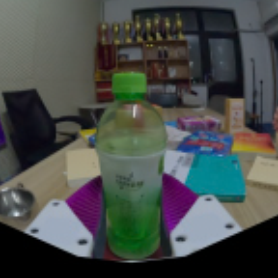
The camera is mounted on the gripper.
The depth gap between the small metal bowl at column 12, row 199 and the farther spot at pixel column 226, row 83 is 9.3 feet.
The z-distance from the camera to the spot at pixel column 26, row 155 is 3.5 feet.
Between the trophy shelf at column 157, row 33 and the spot at pixel column 33, row 39, the nearer to the camera turns out to be the spot at pixel column 33, row 39.
Straight-line distance, the trophy shelf at column 157, row 33 to the small metal bowl at column 12, row 199: 10.9 feet.
